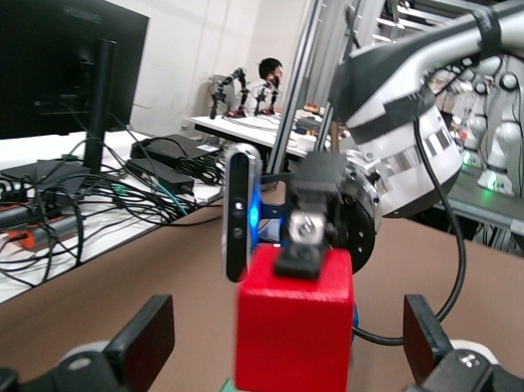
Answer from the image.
Aiming the tool tip at the red block at (294, 322) without moving forward requires 0.2 cm right and 0.8 cm down.
